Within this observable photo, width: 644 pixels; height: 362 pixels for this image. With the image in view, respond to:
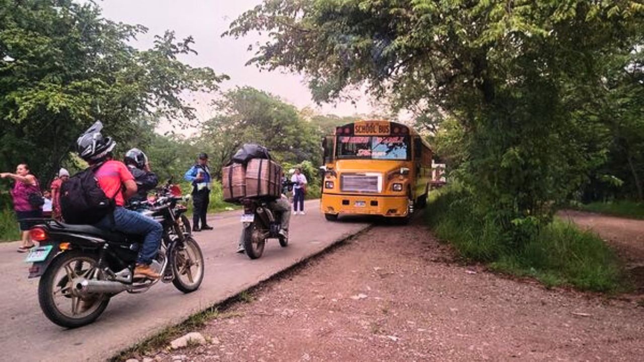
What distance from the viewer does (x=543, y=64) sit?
8.57 metres

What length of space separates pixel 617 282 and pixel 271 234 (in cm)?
560

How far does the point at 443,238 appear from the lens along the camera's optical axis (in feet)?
36.5

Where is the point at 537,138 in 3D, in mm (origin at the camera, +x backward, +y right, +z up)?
(-8773, 3805, 759)

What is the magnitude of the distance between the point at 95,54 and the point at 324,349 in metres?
13.7

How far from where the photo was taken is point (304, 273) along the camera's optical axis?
736 centimetres

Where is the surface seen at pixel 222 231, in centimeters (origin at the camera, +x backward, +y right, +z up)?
(-1155, -232, -118)

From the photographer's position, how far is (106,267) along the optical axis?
4.62 metres

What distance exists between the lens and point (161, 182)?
83.7 feet

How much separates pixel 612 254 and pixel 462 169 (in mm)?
3738

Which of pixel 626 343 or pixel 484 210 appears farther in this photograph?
pixel 484 210

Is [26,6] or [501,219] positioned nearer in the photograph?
[501,219]

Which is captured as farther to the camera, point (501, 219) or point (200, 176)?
point (200, 176)

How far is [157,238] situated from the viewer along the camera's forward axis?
4938 millimetres

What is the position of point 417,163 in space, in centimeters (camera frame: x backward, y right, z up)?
(-1498, 289, 54)

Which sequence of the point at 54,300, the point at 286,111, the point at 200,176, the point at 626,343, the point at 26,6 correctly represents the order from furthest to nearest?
1. the point at 286,111
2. the point at 26,6
3. the point at 200,176
4. the point at 626,343
5. the point at 54,300

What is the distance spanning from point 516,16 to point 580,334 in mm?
3945

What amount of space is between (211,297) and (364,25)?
637 cm

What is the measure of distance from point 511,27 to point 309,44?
20.5ft

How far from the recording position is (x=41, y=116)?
522 inches

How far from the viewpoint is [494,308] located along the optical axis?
612cm

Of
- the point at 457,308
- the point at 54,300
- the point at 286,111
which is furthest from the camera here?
the point at 286,111

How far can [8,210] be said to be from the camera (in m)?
12.1
